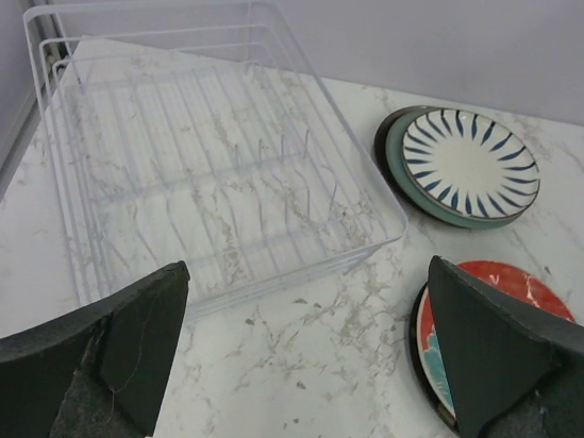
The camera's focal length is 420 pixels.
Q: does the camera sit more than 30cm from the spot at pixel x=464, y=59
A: yes
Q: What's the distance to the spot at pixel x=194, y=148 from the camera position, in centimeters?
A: 56.5cm
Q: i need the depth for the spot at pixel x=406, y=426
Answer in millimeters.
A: 425mm
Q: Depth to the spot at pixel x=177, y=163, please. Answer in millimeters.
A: 548mm
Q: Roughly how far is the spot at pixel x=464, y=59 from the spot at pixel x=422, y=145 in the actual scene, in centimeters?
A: 17.6cm
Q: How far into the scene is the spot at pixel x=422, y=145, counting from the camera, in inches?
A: 23.6in
